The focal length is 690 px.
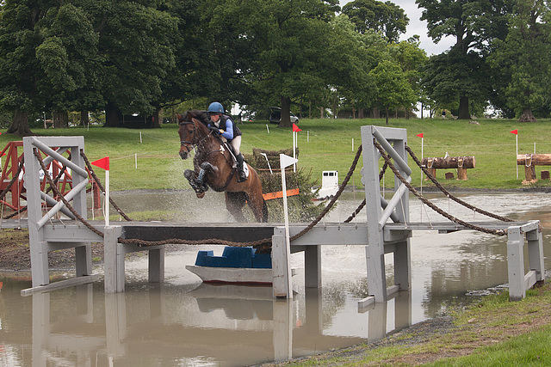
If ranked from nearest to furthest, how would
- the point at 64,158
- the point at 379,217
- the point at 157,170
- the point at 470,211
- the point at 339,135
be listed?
the point at 379,217 → the point at 64,158 → the point at 470,211 → the point at 157,170 → the point at 339,135

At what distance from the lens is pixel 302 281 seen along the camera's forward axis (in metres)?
14.0

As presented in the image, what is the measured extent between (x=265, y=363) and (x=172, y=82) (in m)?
51.2

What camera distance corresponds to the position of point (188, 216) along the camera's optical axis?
2186cm

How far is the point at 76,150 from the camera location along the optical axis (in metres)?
15.1

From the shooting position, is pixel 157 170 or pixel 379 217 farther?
pixel 157 170

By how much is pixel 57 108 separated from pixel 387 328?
40559 millimetres

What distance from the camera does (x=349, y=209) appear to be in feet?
79.5

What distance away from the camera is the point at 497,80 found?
224ft

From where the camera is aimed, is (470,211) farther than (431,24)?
No

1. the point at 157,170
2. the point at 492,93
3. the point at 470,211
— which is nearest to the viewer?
the point at 470,211

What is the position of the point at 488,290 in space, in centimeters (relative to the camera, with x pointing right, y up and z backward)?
(369, -185, -1202)

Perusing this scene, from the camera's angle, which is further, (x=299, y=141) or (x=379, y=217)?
(x=299, y=141)

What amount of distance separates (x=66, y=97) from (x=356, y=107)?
117ft

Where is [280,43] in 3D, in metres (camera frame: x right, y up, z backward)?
(0.38, 11.36, -56.25)

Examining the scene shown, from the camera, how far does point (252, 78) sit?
6706 cm

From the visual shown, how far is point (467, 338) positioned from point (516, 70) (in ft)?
198

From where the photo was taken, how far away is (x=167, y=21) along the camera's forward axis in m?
47.3

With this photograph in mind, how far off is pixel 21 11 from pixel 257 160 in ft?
102

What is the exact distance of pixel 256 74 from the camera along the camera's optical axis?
65.8 meters

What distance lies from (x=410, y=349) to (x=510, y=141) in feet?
159

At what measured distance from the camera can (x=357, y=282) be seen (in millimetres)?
13562

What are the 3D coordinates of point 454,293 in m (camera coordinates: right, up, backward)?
(3.07, -1.89, -11.93)
